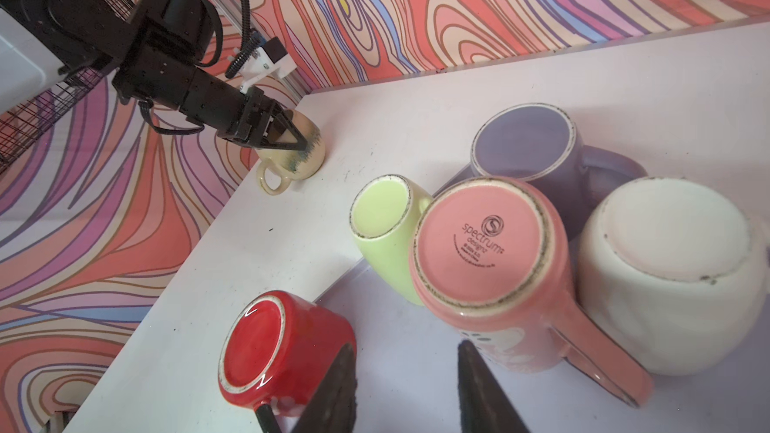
If the two vertical halves of the frame changed places, would the handle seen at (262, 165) be found to the right of the centre line? yes
Suppose the handle gets flicked horizontally so it crosses the whole picture before leaving. Does it go right or left? right
To focus on the handle instead of the red mug seen at (285, 339), should a photographer set the lens nearer or farther? farther
